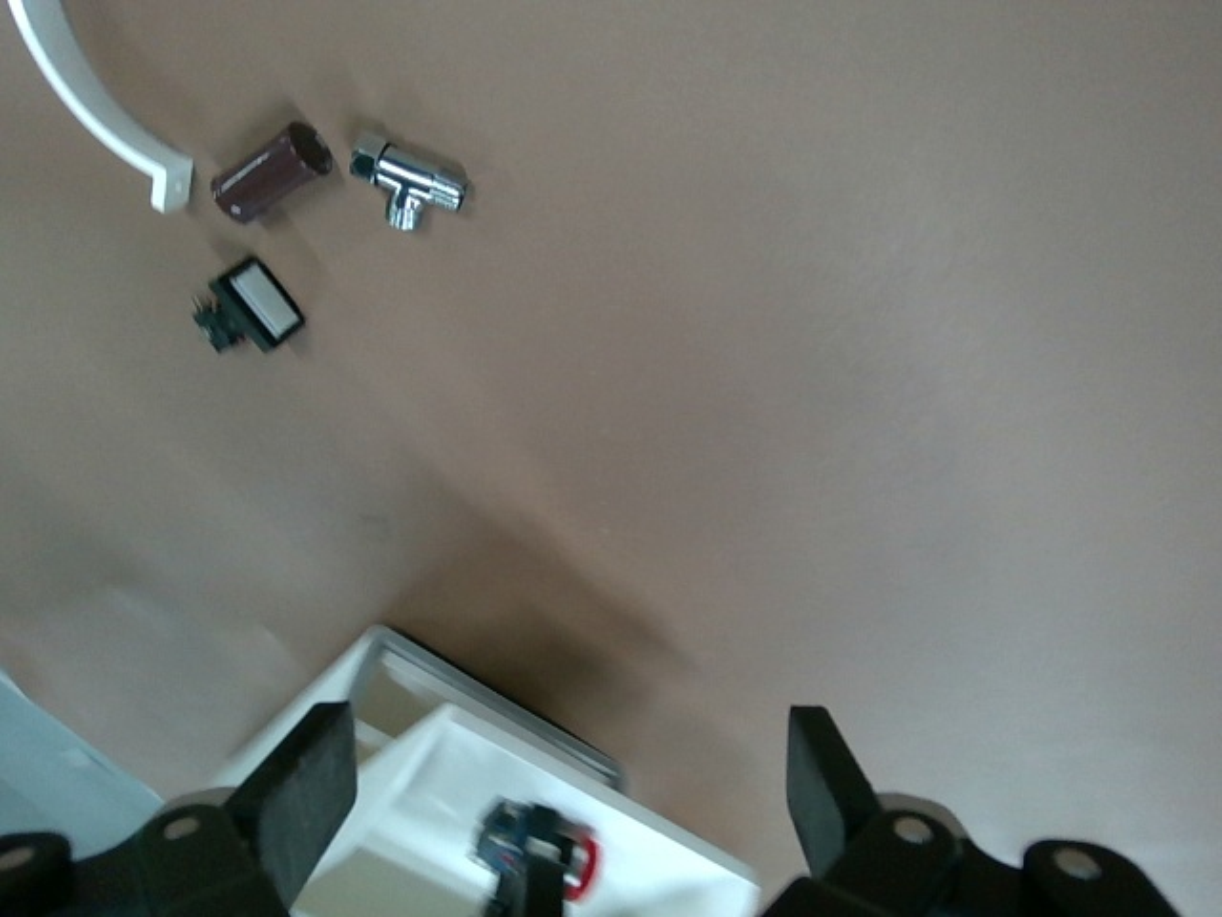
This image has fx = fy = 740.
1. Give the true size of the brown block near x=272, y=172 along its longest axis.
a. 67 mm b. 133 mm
a. 67 mm
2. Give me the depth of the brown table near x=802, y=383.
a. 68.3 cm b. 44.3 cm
b. 44.3 cm
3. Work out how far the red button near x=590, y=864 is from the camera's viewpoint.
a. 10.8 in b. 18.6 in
b. 18.6 in
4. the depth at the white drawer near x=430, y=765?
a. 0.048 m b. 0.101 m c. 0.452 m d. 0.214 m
c. 0.452 m
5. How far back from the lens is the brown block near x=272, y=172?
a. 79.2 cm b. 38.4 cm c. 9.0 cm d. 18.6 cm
b. 38.4 cm
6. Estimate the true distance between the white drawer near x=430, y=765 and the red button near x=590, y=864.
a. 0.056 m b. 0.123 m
b. 0.123 m
